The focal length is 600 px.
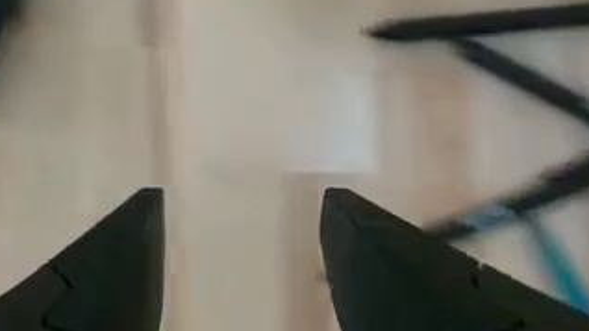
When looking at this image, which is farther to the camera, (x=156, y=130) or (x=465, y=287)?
(x=156, y=130)

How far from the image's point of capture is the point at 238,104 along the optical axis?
0.290 metres

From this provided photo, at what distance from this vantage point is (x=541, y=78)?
0.293m

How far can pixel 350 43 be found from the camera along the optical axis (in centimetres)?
29.5

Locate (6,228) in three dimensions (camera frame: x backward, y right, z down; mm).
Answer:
(-281, -142, 32)

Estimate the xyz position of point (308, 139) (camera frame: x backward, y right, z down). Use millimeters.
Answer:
(-290, 5, -13)

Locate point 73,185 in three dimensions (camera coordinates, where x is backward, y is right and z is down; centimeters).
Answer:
(-28.4, -10.9, 1.0)

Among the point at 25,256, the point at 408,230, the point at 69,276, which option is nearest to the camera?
the point at 69,276

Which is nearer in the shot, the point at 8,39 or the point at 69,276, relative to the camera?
the point at 69,276

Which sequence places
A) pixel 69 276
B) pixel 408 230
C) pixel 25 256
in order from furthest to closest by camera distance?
1. pixel 25 256
2. pixel 408 230
3. pixel 69 276

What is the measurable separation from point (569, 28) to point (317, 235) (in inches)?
5.99

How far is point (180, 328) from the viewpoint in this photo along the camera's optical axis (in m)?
0.281

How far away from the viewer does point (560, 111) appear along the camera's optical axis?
296 millimetres

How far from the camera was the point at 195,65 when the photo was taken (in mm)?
291

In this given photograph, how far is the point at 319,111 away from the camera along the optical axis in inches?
11.48

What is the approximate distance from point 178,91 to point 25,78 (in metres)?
0.081

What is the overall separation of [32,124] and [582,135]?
26.0 cm

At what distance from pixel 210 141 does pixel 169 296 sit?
0.248 feet

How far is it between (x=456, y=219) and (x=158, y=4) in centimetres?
17.5

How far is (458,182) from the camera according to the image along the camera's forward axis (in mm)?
292

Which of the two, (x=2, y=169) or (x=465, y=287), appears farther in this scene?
(x=2, y=169)

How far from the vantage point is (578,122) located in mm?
296

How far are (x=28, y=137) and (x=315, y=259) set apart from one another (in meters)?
0.152
